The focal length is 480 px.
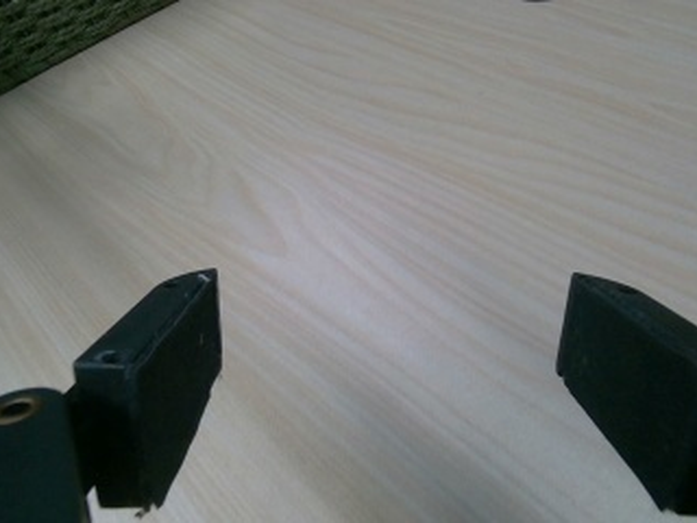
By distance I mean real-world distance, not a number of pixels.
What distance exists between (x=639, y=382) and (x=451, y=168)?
17.9 centimetres

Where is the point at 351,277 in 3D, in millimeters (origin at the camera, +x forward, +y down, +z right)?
(210, 7, 1)

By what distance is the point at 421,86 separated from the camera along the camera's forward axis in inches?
11.21

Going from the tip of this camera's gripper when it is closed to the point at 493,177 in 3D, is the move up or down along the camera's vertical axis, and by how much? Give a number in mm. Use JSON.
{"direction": "up", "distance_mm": 48}

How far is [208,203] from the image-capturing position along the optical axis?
247 millimetres

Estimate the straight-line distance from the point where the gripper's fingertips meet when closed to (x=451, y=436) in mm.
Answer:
82

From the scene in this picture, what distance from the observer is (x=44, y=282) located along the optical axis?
0.753ft

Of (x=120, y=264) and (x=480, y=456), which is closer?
(x=480, y=456)

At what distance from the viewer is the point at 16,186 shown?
0.903ft

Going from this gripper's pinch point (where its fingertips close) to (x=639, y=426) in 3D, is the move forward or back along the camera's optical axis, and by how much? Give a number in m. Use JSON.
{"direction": "back", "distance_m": 0.036}

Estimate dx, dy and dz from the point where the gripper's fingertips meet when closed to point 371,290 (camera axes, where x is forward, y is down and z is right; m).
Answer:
(0.093, 0.006, 0.002)

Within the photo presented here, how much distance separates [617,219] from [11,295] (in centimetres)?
28.7

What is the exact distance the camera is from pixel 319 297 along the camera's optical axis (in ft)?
0.678

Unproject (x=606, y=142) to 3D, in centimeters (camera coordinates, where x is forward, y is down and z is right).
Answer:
(24.0, -6.0, 13.1)

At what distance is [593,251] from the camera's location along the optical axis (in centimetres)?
20.4

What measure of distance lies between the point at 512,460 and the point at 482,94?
0.200m

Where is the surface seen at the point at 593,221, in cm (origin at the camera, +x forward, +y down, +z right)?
(21.3, -1.8, 11.0)

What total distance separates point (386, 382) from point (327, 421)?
26mm

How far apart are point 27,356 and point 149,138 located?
143mm

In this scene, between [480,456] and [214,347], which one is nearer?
[214,347]

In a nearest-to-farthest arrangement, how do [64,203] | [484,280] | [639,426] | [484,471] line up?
[639,426] → [484,471] → [484,280] → [64,203]

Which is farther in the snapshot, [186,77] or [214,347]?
[186,77]

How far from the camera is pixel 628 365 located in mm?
79

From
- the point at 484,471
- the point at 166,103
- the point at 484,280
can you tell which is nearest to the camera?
the point at 484,471

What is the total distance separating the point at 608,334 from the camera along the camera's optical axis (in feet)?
0.274

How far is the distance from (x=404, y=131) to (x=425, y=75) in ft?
0.176

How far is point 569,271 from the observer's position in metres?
0.200
